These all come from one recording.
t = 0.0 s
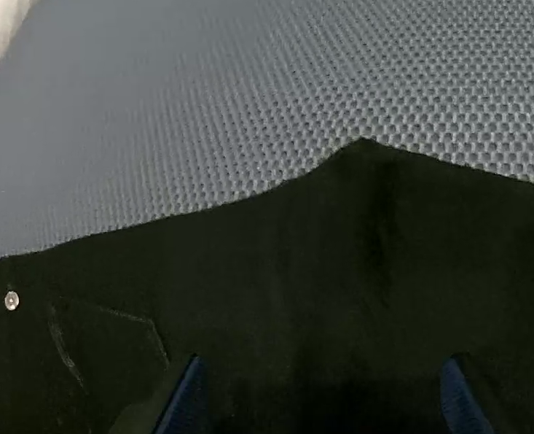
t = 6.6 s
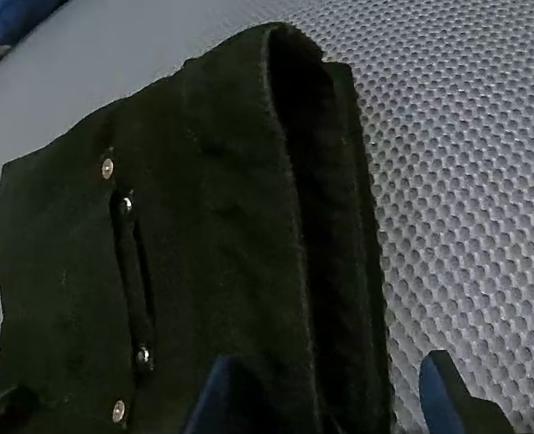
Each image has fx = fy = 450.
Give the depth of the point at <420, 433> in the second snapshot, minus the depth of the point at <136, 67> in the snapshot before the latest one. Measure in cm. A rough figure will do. -17 cm
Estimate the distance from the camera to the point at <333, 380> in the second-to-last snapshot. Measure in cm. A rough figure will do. 16 cm
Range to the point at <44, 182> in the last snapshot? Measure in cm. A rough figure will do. 25 cm
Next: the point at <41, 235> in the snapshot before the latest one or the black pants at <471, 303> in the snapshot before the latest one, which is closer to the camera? the black pants at <471, 303> in the snapshot before the latest one
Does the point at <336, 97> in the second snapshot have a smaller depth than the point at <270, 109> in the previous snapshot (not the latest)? yes
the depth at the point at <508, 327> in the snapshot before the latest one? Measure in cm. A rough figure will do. 14 cm
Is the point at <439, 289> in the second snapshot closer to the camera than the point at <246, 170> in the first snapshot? yes
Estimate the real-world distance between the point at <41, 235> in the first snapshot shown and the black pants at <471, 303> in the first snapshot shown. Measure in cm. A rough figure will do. 26 cm
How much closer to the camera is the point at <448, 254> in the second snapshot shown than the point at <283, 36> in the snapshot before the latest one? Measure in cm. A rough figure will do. 10 cm
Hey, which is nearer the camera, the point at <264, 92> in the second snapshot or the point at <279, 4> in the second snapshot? the point at <264, 92> in the second snapshot
